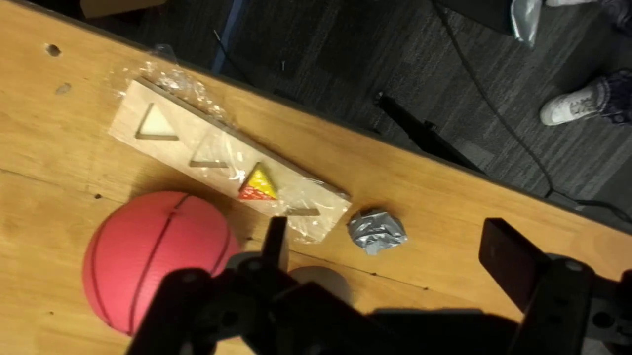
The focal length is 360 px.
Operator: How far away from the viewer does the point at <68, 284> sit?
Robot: around 378 millimetres
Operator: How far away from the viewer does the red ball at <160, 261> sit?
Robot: around 250 millimetres
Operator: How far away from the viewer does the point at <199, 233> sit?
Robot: around 272 millimetres
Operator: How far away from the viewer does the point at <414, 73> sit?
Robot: around 1224 millimetres
